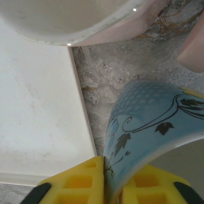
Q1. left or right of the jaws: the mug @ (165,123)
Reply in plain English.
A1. With the gripper as reference, the mug @ (165,123) sits to the right.

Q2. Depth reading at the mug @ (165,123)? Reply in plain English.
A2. From the look of it, the mug @ (165,123) is 2.5 inches from the camera.

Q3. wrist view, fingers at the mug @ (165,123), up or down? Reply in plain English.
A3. For the fingers to point right at the mug @ (165,123), the wrist-cam view says move up.

